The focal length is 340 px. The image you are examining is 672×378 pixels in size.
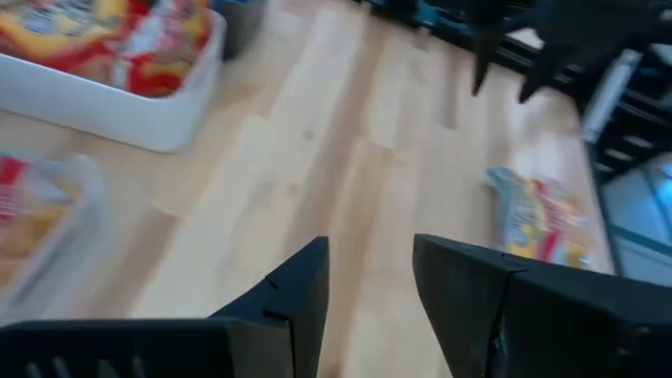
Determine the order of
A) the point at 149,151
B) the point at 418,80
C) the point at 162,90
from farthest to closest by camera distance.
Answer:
the point at 418,80, the point at 149,151, the point at 162,90

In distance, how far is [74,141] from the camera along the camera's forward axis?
1.037 feet

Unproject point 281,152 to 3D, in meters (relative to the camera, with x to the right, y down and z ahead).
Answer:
(-0.063, -0.044, 0.379)

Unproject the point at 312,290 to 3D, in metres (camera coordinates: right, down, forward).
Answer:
(-0.006, 0.021, 0.073)

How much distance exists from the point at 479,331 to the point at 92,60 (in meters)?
0.347

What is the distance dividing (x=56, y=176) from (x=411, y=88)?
1.425 ft

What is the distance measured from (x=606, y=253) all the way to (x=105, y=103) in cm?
59.8

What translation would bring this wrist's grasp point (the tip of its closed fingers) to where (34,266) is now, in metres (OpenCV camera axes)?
(-0.201, 0.027, 0.101)

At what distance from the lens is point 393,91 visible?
491mm

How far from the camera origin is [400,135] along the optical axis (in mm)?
448

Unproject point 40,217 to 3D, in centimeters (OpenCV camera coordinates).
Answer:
(-20.3, 1.7, 22.9)

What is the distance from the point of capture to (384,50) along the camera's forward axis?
1.765 ft

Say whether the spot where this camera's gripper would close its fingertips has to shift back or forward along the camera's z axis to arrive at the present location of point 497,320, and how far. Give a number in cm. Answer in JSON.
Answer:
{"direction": "back", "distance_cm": 4.8}

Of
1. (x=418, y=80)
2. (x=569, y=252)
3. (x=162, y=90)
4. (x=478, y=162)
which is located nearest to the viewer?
(x=162, y=90)

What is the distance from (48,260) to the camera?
227 millimetres

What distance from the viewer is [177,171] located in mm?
332

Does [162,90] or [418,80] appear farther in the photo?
[418,80]

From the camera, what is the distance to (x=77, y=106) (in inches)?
11.61

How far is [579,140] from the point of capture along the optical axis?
0.573 meters

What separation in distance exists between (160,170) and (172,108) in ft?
0.224

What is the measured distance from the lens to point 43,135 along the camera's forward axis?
31.0cm

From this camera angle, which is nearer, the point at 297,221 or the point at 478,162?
the point at 297,221

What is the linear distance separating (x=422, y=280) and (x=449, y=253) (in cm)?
1.7

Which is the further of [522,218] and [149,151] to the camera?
[522,218]

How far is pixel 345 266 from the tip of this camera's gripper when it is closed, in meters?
0.227

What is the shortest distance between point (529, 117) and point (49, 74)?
624 millimetres

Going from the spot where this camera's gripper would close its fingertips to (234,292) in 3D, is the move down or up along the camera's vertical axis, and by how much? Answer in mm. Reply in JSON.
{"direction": "down", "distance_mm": 66}
